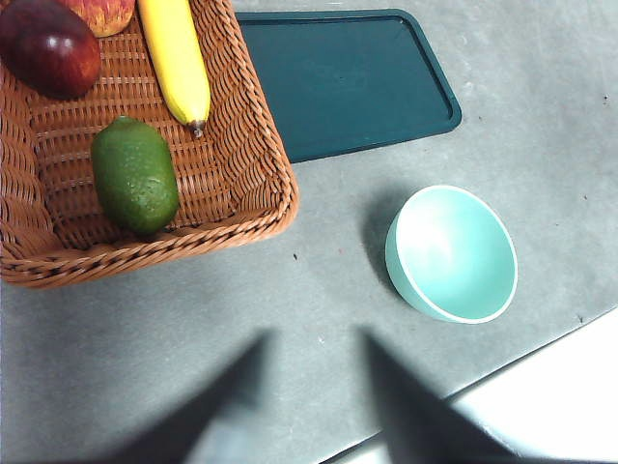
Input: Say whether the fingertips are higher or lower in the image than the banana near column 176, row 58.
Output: Lower
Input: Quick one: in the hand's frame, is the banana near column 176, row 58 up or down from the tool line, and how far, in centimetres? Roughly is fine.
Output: Up by 8 centimetres
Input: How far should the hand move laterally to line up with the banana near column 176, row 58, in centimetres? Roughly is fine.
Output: Left by 11 centimetres
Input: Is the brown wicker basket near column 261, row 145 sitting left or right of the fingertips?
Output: Left
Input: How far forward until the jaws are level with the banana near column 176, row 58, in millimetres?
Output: 262 millimetres
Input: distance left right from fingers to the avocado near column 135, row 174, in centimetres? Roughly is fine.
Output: Left by 12 centimetres
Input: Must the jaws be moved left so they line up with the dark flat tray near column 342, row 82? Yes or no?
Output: No
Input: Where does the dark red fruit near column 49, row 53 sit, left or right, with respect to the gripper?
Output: Left
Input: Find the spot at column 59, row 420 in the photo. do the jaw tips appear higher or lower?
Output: Higher
